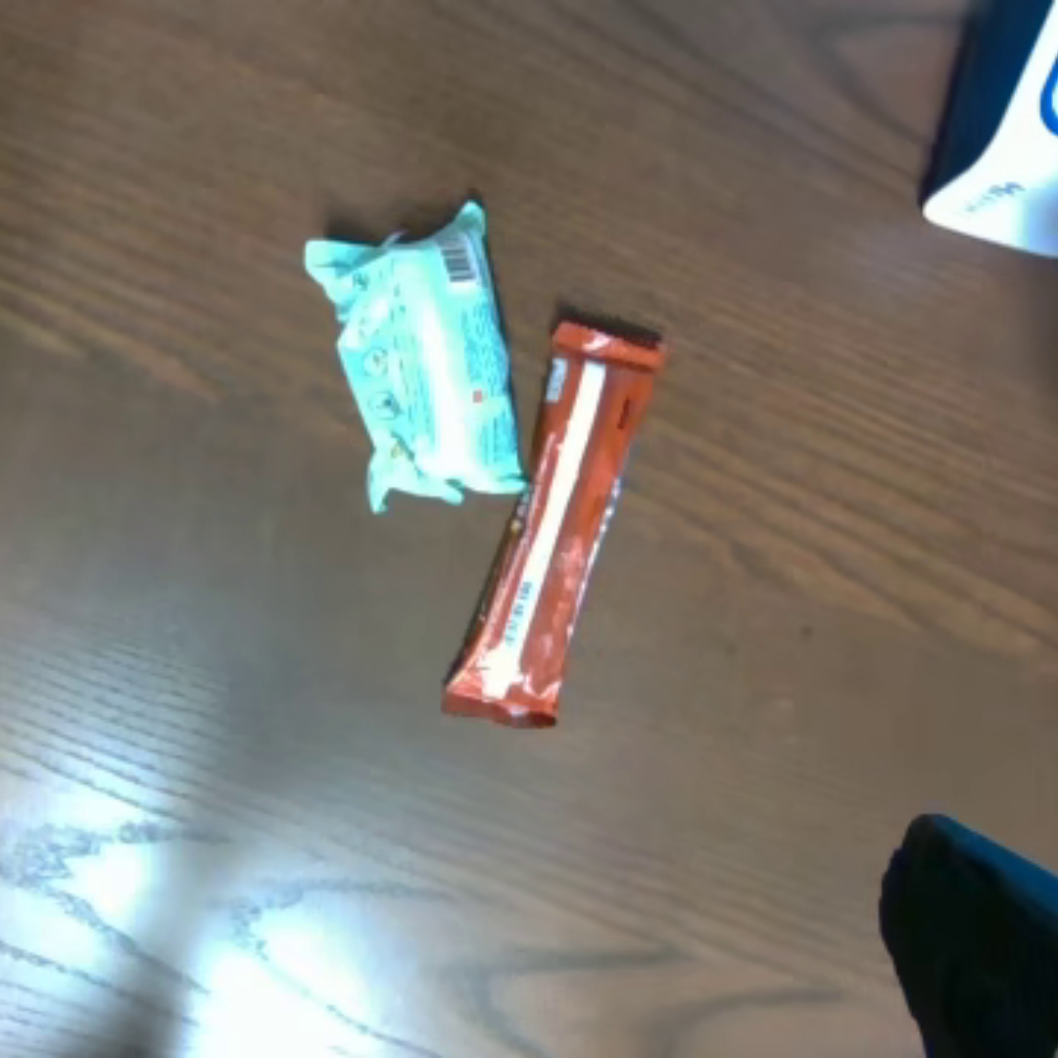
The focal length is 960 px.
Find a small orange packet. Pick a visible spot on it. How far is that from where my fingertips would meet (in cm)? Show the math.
Where the fingertips would meet: at (413, 867), depth ≈ 9.5 cm
Small orange packet: at (603, 368), depth ≈ 41.7 cm
Ahead = object depth - fingertip depth = 41.7 - 9.5 = 32.2 cm
Right of the fingertips ≈ 8.0 cm
Down from the fingertips ≈ -10.4 cm
Distance = √(ahead² + right² + down²) = √(32.2² + 8.0² + (-10.4)²) = 34.8 cm
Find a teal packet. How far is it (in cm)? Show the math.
Pixel: (407, 289)
Edges: (344, 375), (503, 346)
Size in the image = √((503 - 344)² + (375 - 346)²) = 162 px
True size ≈ 6.8 cm
Depth = focal length · true size / size in the image = 960 · 6.8 / 162 = 40.3 cm
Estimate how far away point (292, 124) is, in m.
0.415
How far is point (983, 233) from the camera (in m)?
0.445
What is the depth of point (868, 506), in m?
0.452
